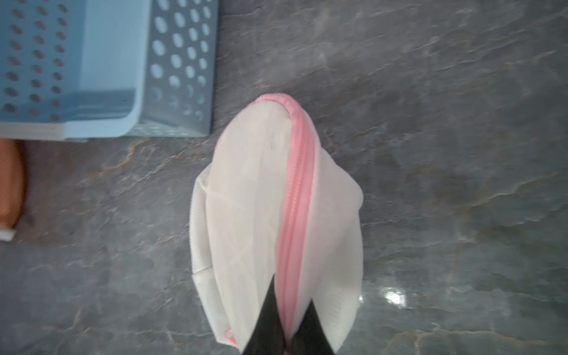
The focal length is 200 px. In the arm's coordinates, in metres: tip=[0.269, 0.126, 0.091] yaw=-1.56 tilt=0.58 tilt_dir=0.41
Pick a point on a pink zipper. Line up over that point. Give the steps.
Pink zipper: pixel (287, 298)
Where the gripper would land: (309, 240)
Gap right in the picture ≈ 0.007 m (measured parallel to the ground, though from here the point appears left of the landing spot)
Gap up in the picture ≈ 0.011 m (measured parallel to the ground, though from here the point appears below the landing spot)
Picture right, in the arm's axes = (cos(yaw), sin(yaw)) = (cos(-1.56), sin(-1.56)) = (0.011, -1.000)
Picture up, in the arm's axes = (-sin(yaw), cos(yaw)) = (1.000, 0.011)
Move = gap right × picture right + gap up × picture up = 0.007 × (0.011, -1.000) + 0.011 × (1.000, 0.011) = (0.011, -0.007) m
New position = tip + move = (0.269, 0.126) + (0.011, -0.007) = (0.280, 0.119) m
Length of the move = √(0.011² + (-0.007)²) = 0.013 m
Lined up already (within 0.02 m)? 0.013 < 0.02, so yes
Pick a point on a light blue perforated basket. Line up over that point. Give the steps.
Light blue perforated basket: pixel (107, 67)
Where the gripper would land: (309, 240)
Gap right in the picture ≈ -0.242 m
Gap up in the picture ≈ 0.176 m
Picture right, in the arm's axes = (cos(yaw), sin(yaw)) = (cos(-1.56), sin(-1.56)) = (0.011, -1.000)
Picture up, in the arm's axes = (-sin(yaw), cos(yaw)) = (1.000, 0.011)
Move = gap right × picture right + gap up × picture up = -0.242 × (0.011, -1.000) + 0.176 × (1.000, 0.011) = (0.173, 0.244) m
New position = tip + move = (0.269, 0.126) + (0.173, 0.244) = (0.442, 0.370) m
Length of the move = √(0.173² + 0.244²) = 0.299 m
Lined up already (within 0.02 m)? 0.299 ≥ 0.02, so no
